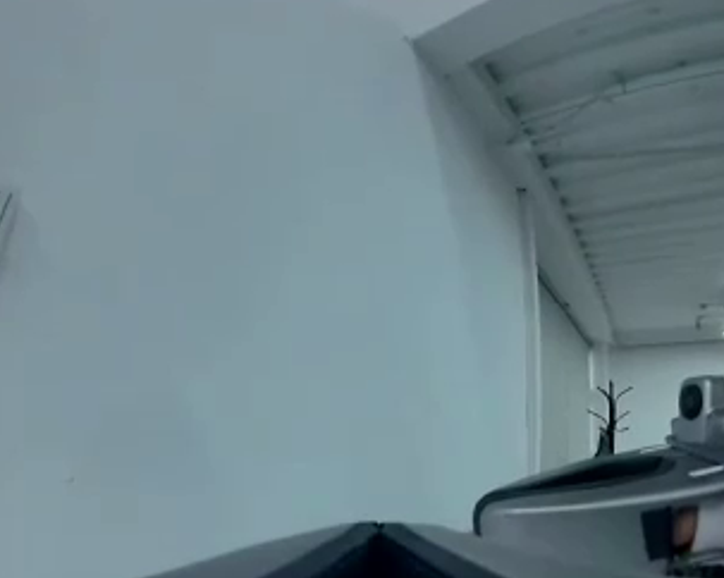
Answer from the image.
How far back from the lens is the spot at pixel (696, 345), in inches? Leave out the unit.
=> 157
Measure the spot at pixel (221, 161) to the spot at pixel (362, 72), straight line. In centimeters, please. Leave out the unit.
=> 57
